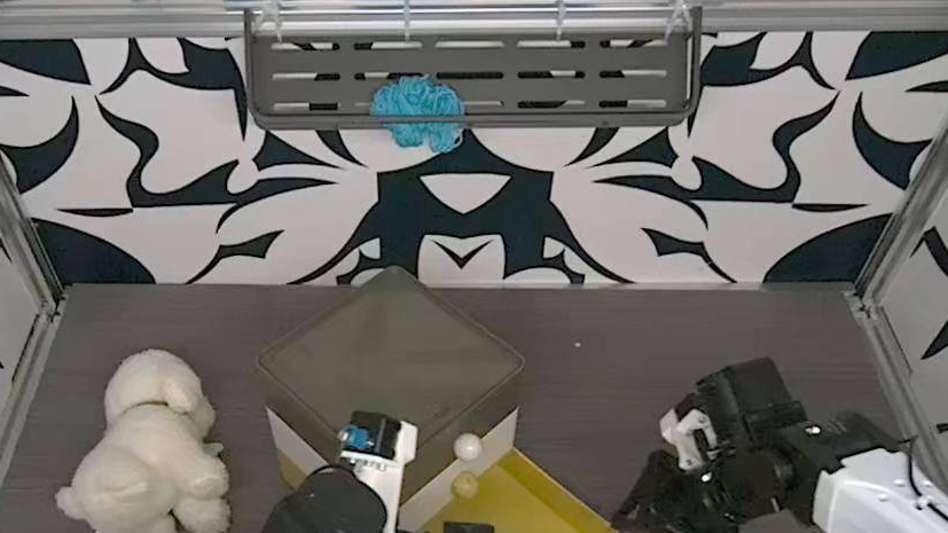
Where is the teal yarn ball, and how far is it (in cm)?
(412, 94), 92.7 cm
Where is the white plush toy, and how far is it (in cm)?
(158, 459), 92.4 cm
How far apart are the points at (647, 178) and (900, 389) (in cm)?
45.2
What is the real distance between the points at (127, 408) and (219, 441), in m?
0.124
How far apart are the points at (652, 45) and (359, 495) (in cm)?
70.3
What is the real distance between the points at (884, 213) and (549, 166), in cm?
46.6
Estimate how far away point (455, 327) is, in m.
0.914
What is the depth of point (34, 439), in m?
1.079
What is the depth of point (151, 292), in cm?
125.2
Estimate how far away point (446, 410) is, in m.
0.836
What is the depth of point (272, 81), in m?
0.956
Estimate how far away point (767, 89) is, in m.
1.043
